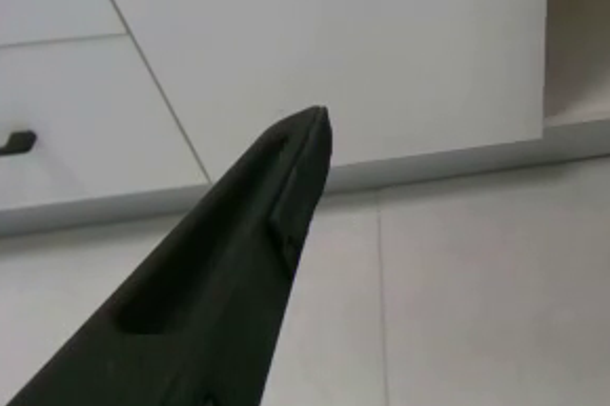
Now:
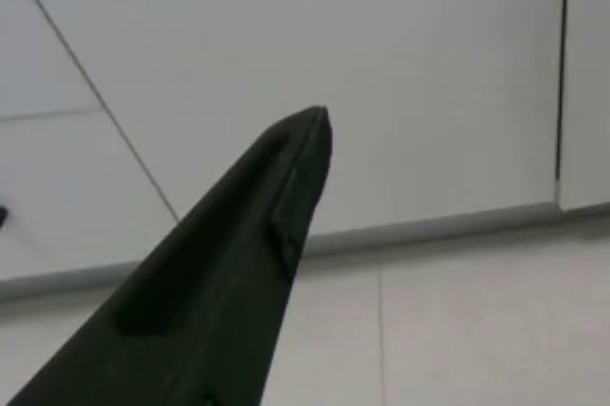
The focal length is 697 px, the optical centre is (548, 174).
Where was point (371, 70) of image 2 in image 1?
[372, 2]
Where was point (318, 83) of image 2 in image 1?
[324, 13]
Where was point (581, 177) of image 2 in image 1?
[568, 117]
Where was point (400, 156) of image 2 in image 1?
[399, 88]
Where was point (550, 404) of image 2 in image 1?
[538, 323]
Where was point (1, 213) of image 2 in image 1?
[30, 137]
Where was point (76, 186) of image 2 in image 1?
[101, 111]
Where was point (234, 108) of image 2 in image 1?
[247, 36]
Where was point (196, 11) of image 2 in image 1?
out of view
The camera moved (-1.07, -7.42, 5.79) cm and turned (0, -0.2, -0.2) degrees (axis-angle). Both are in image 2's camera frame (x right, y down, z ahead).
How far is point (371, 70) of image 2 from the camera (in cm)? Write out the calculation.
Same point in image 1: (372, 2)
Lens distortion: small
Corrected for the turn = (372, 2) rotated by (0, 0.2, 0.2) degrees = (375, 2)
Parallax in y = 2 - 70 = -68 px
Pixels from centre = 2 - 174 = -172 px
Depth = (focal length * move down - pixels from centre * move ahead) / parallax = (697 * (-7.42) - (-172) * 5.79) / (-68) = (-5171.74 - (-995.88)) / (-68) = -4175.86 / (-68) = 61.4 cm
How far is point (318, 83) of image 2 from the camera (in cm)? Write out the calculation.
Same point in image 1: (324, 13)
Lens distortion: small
Corrected for the turn = (324, 13) rotated by (0, 0.2, 0.2) degrees = (327, 12)
Parallax in y = 12 - 83 = -71 px
Pixels from centre = 12 - 174 = -162 px
Depth = (focal length * move down - pixels from centre * move ahead) / parallax = (697 * (-7.42) - (-162) * 5.79) / (-71) = (-5171.74 - (-937.98)) / (-71) = -4233.76 / (-71) = 59.6 cm
